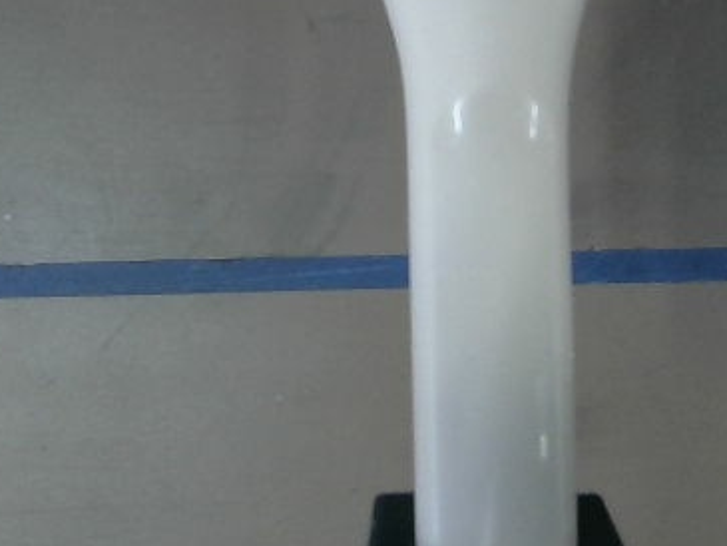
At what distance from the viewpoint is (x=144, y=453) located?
280 mm

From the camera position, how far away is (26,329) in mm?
267

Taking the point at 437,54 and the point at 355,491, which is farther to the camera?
the point at 355,491

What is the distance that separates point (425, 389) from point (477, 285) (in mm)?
18

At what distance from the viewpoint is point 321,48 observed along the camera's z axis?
23.6 centimetres

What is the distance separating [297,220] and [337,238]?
12mm

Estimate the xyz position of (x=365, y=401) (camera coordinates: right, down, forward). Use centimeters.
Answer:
(0.1, 3.7, 27.2)

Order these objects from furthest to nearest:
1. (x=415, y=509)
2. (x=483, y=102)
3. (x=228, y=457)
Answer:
(x=228, y=457) → (x=415, y=509) → (x=483, y=102)

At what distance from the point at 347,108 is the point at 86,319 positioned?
95 mm

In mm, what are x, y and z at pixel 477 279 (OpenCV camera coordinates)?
(16, 1, 132)

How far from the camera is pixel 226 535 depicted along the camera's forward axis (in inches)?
11.39

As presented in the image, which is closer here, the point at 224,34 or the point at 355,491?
the point at 224,34

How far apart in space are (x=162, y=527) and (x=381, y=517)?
0.16 metres

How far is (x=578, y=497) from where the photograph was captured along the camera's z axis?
15.6 centimetres

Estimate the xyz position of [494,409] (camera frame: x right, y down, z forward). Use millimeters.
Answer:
(19, 20, 133)

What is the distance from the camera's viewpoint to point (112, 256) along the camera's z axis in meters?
0.26

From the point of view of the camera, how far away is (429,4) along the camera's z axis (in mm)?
131

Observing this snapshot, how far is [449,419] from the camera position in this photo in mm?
135

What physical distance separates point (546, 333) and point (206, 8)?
143 millimetres

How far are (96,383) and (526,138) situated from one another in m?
0.18

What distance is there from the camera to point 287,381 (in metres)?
0.27

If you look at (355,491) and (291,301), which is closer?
(291,301)

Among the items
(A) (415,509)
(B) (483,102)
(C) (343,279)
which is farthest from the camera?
(C) (343,279)
